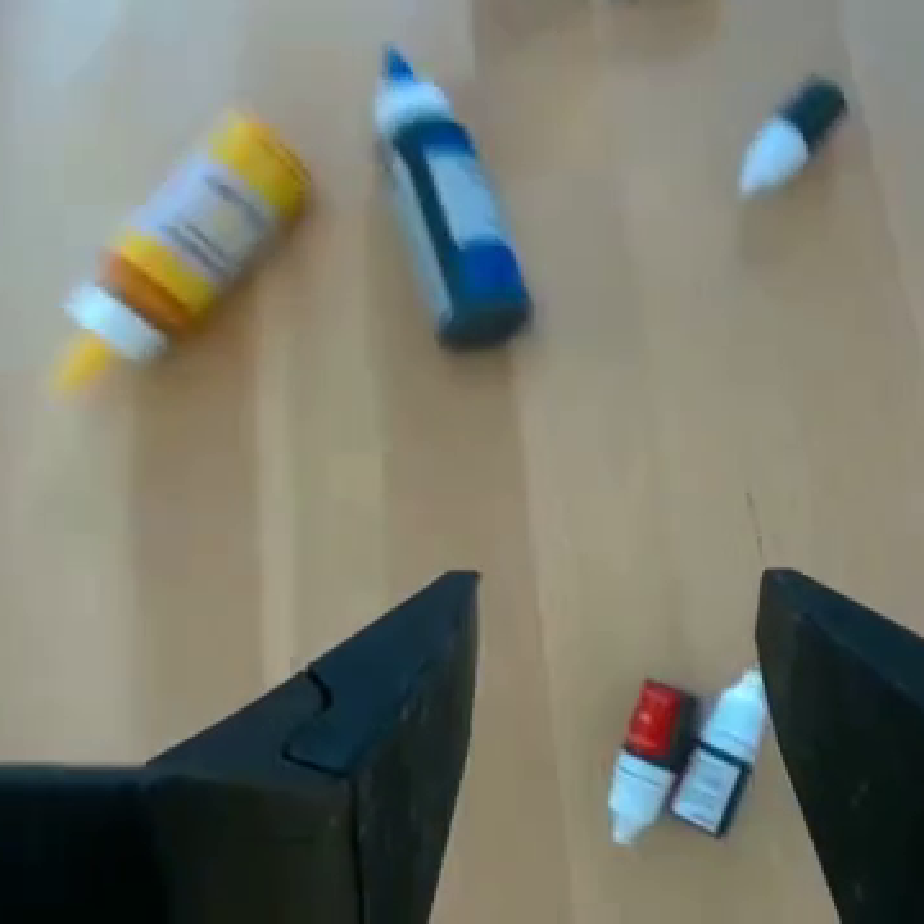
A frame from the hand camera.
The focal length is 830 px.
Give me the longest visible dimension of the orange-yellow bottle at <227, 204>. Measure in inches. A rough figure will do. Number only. 5
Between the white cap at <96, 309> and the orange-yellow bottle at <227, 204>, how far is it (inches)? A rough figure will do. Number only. 2
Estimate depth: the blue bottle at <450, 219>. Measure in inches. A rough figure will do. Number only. 11
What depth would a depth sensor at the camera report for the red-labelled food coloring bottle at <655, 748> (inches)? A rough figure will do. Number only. 10
